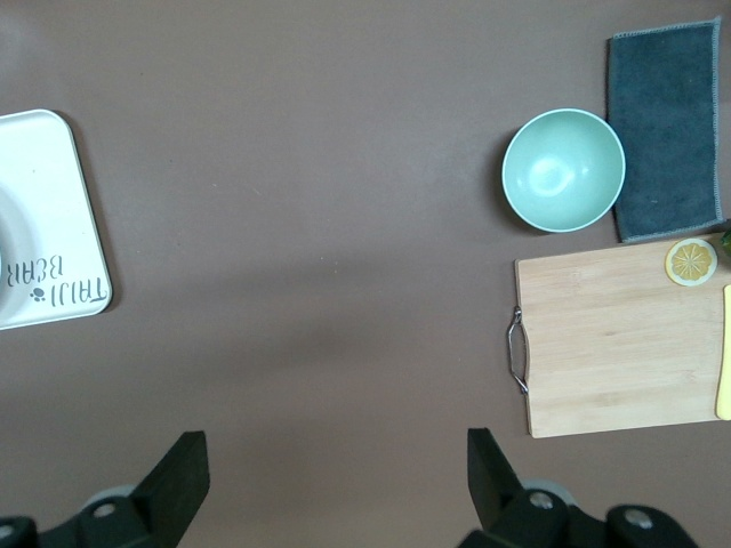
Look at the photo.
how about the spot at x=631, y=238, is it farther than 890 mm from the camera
No.
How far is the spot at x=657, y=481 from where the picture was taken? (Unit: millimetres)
581 mm.
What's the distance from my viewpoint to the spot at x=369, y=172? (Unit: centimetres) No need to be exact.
55 cm.
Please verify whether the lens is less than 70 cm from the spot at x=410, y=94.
Yes.
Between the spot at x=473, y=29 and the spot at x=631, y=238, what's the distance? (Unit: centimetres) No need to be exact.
31 cm.
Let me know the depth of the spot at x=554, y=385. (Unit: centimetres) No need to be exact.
56 cm.
